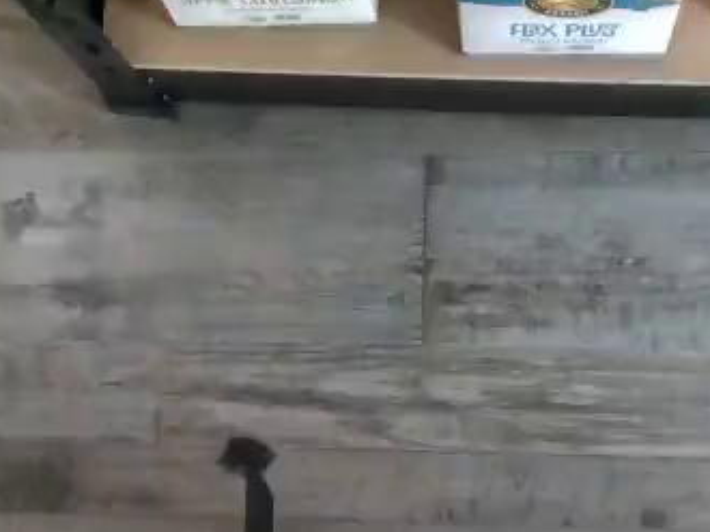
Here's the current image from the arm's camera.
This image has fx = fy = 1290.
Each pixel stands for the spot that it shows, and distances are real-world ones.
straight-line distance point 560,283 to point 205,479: 272 mm
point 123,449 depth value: 880 mm
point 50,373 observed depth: 895 mm
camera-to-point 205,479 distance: 869 mm
